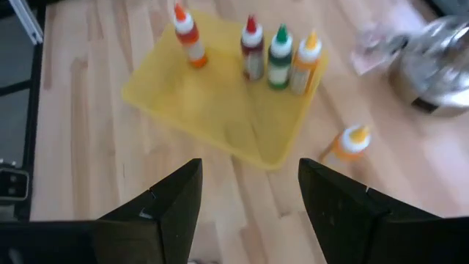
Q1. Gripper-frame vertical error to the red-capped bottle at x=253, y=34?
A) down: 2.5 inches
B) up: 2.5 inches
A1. B)

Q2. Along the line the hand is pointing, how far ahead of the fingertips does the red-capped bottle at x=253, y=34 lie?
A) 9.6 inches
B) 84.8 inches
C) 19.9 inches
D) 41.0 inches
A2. A)

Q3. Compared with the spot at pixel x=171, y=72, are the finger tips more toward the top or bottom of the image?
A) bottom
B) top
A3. A)

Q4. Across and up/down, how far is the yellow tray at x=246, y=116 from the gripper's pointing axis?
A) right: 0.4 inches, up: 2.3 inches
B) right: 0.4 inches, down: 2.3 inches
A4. B)

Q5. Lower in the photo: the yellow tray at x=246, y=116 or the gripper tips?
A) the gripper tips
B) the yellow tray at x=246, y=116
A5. A)

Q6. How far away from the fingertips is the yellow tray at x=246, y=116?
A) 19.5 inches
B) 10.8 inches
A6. B)

